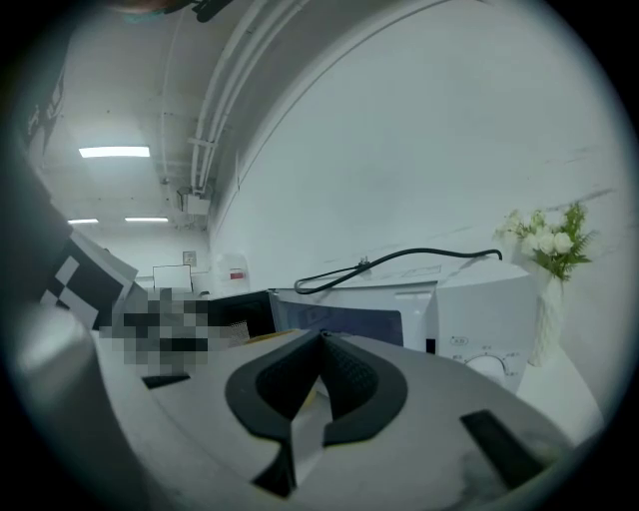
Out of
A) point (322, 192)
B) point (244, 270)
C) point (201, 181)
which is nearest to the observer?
point (322, 192)

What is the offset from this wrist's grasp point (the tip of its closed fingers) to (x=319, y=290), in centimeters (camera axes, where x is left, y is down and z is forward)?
(-0.7, 0.6, 12.3)

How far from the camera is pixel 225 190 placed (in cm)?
233.6

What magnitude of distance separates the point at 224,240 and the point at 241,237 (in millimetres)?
1145

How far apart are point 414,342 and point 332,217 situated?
1.876 feet

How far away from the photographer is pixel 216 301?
291 millimetres

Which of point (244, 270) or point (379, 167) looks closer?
point (379, 167)

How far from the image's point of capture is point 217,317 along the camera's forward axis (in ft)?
0.952

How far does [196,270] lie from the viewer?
4.714 m

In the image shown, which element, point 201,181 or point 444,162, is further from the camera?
point 201,181

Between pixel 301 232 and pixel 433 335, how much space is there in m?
0.755

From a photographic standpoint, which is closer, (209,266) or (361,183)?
(361,183)

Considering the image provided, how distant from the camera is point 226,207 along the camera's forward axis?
228.2 cm

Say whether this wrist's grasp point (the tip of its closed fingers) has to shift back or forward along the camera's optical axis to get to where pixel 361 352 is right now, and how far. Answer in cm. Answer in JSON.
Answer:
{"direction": "back", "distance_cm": 3.6}

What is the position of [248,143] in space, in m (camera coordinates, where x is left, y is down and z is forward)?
(0.895, -1.386, 1.545)

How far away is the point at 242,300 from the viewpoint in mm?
328

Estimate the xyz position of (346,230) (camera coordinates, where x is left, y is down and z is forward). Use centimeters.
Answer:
(-11.1, -9.3, 59.2)

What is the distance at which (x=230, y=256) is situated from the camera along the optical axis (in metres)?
1.520

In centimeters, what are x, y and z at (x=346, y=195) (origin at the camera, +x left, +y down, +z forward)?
(-11.2, -23.6, 58.3)

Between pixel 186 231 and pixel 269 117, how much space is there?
5643 millimetres

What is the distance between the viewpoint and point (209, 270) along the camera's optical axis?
495.1 centimetres

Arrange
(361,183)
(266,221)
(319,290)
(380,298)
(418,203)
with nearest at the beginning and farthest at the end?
(380,298)
(319,290)
(418,203)
(361,183)
(266,221)

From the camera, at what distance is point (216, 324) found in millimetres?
287

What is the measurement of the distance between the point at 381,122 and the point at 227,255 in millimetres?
1721

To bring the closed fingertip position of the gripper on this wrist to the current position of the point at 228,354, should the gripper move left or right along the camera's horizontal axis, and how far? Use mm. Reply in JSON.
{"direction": "left", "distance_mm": 36}

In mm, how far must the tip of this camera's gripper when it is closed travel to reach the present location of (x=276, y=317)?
308

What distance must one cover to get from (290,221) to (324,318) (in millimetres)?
616
